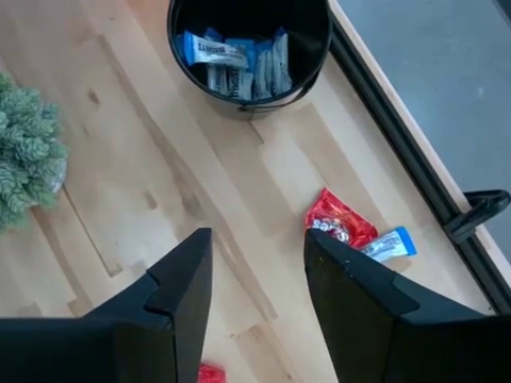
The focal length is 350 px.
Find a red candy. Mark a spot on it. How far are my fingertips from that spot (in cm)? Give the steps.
Where the fingertips would meet: at (268, 248), depth ≈ 10.9 cm
Red candy: at (332, 217), depth ≈ 38.5 cm
Ahead = object depth − fingertip depth = 38.5 − 10.9 = 27.6 cm
Right of the fingertips ≈ 9.8 cm
Down from the fingertips ≈ 1.3 cm
Straight-line distance = √(ahead² + right² + down²) = √(27.6² + 9.8² + 1.3²) = 29.3 cm
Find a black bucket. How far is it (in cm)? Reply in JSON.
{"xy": [247, 19], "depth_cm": 39.5}
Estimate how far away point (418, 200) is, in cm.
40.1
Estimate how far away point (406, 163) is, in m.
0.400
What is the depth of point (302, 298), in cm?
39.2
